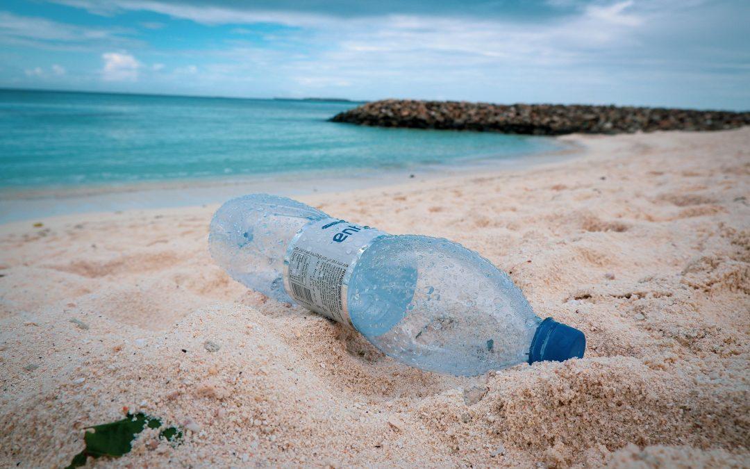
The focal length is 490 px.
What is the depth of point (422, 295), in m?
0.314
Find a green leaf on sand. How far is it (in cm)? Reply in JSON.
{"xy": [119, 438], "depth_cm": 21.2}
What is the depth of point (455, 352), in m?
0.296
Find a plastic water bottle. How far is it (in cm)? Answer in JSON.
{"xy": [388, 287], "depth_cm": 31.9}
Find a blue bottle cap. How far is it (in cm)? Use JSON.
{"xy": [555, 342], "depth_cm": 25.8}
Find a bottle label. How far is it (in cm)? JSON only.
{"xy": [326, 265], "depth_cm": 30.3}
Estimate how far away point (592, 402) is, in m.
0.229
